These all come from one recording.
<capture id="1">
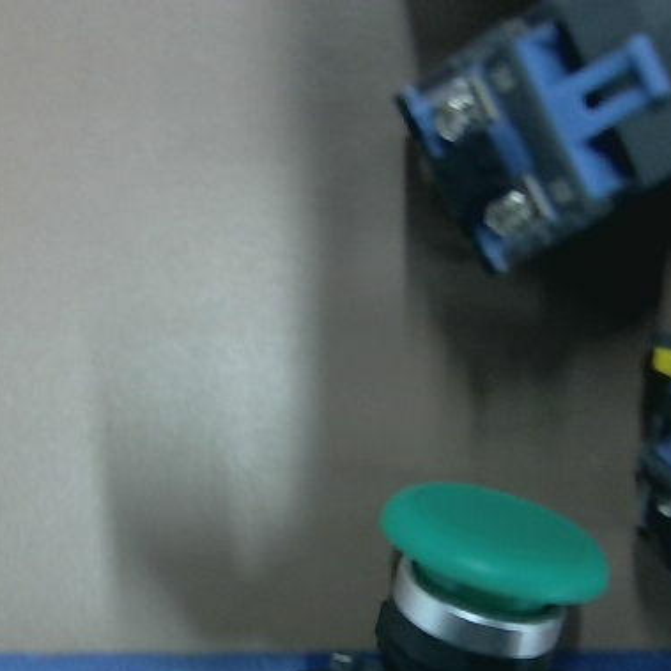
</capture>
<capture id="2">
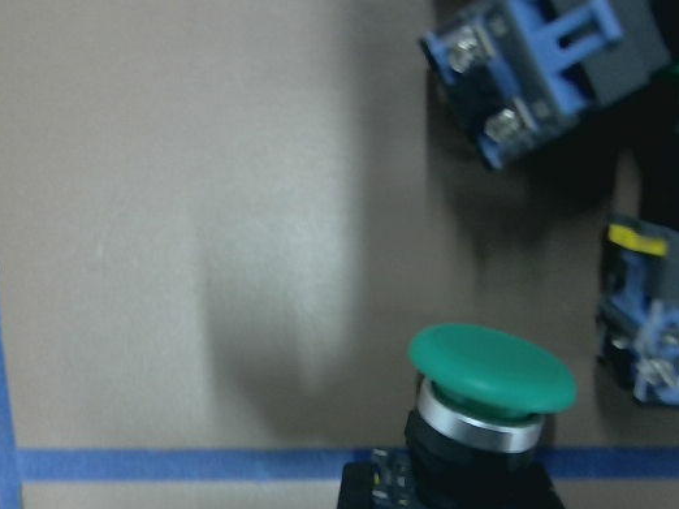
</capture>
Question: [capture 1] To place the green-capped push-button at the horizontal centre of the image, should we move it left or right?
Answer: left

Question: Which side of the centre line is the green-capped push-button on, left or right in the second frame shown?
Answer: right

